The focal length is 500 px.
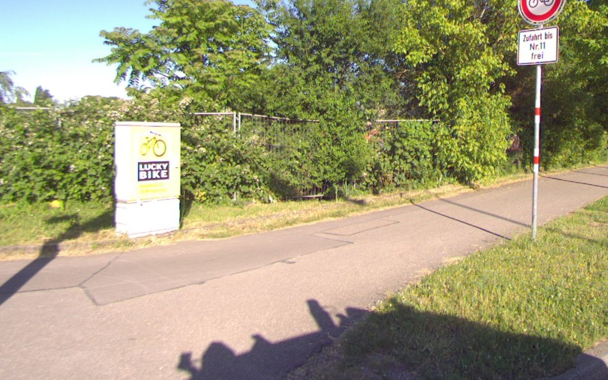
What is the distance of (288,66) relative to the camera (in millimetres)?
12158

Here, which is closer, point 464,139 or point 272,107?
point 272,107

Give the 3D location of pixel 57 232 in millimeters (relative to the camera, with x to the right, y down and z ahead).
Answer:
(-3177, 504, 7045)

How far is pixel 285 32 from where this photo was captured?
39.1 feet

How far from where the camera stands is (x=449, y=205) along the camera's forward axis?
10.2 metres

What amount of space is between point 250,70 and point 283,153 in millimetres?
2752

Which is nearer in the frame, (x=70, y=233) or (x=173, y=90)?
(x=70, y=233)

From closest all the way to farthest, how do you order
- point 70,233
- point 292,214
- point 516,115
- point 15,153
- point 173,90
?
point 70,233 → point 292,214 → point 15,153 → point 173,90 → point 516,115

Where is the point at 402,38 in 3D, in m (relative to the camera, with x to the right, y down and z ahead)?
(2.34, -3.50, 11.58)

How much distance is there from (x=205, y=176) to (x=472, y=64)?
22.0ft

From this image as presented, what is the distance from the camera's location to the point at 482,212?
9205mm

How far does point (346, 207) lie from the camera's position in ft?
30.7

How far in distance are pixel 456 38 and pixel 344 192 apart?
15.4 feet

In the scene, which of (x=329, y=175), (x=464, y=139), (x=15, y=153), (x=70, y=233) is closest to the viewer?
(x=70, y=233)

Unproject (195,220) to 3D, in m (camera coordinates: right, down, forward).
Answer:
(-1.62, 0.44, 7.95)

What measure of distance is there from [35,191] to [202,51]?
4342mm

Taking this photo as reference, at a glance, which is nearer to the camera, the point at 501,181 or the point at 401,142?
the point at 401,142

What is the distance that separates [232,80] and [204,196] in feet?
8.11

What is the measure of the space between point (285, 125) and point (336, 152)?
1.35 m

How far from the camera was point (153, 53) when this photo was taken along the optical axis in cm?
1177

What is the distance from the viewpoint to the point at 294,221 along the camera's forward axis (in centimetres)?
829

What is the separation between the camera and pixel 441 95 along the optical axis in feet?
42.8

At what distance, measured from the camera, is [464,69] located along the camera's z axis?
12439 mm
